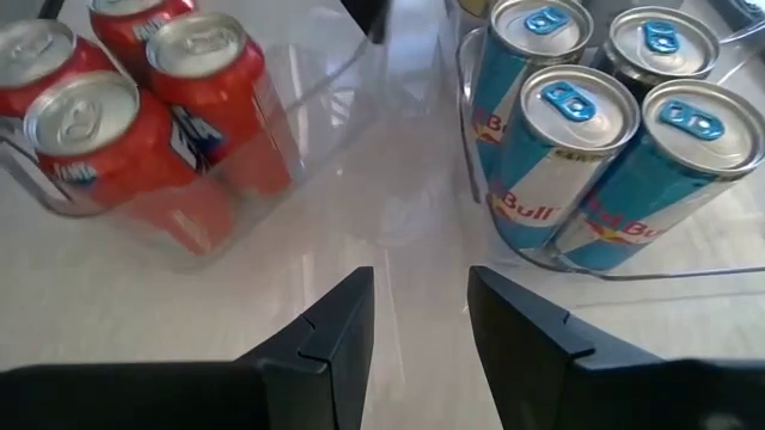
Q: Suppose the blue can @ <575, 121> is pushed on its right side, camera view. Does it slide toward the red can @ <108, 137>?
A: yes
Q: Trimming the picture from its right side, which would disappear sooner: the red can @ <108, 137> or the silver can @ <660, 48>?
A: the silver can
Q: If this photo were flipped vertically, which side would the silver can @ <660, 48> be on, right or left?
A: right
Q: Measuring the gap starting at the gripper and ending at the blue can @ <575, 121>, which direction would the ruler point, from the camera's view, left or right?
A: right
